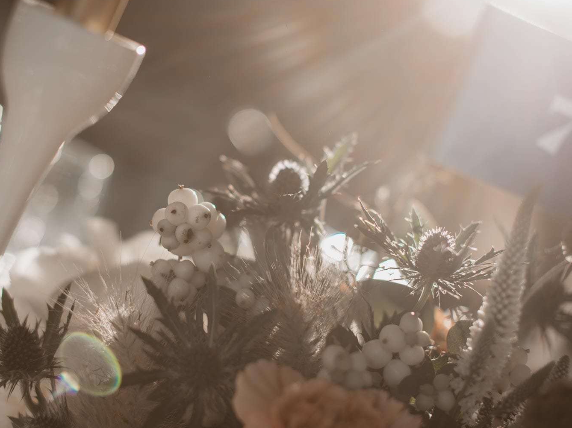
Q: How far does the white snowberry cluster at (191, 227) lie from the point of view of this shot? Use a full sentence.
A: The white snowberry cluster at (191, 227) lies at roughly 28.4 cm from the camera.
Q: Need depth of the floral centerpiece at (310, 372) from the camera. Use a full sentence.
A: The picture puts the floral centerpiece at (310, 372) at a depth of 26.1 cm.
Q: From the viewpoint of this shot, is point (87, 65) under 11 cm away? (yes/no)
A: No.
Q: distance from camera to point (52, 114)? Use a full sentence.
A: Relative to the camera, point (52, 114) sits at a depth of 23.4 cm.
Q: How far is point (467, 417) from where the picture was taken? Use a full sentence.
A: Looking through the camera, point (467, 417) is about 25.0 cm away.
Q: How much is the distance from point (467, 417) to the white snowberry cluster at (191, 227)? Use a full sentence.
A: The 3D distance between point (467, 417) and the white snowberry cluster at (191, 227) comes to 13.3 cm.
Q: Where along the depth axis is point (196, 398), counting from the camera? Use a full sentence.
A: Measured from the camera, point (196, 398) is 24.6 cm away.
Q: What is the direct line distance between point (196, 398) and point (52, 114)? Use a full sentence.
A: The Euclidean distance from point (196, 398) to point (52, 114) measures 11.5 cm.
